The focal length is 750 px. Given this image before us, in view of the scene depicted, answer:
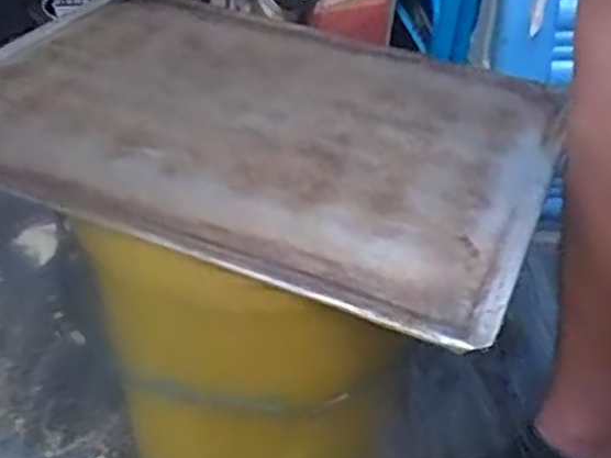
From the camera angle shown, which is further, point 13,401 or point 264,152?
point 13,401

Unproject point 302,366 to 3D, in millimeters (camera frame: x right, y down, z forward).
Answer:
(-2, 89, 488)

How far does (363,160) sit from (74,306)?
45.6cm

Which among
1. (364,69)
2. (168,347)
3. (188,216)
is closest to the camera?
(188,216)

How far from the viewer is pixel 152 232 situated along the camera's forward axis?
1.439 feet

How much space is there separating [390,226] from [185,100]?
0.201 meters

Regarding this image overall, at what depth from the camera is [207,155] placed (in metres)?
0.506

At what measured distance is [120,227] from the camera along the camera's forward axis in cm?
44.5

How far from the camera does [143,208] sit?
45.6 centimetres

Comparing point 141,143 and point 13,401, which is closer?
point 141,143

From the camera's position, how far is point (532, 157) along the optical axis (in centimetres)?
53.6

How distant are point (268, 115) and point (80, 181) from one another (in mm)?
150

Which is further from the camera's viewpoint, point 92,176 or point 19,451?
point 19,451

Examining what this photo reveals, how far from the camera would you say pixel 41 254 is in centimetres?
88.3

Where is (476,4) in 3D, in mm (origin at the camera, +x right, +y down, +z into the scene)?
(185, -244, 824)

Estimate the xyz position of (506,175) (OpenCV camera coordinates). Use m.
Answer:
(0.135, -0.036, 0.513)

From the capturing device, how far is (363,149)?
1.708ft

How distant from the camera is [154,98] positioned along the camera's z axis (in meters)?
0.558

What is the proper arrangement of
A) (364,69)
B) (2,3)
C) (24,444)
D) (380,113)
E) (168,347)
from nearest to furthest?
(168,347) < (380,113) < (364,69) < (24,444) < (2,3)

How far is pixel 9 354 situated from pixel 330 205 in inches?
18.32

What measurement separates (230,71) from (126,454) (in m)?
0.358

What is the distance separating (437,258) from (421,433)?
0.948 ft

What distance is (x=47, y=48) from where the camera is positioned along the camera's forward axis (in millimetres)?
617
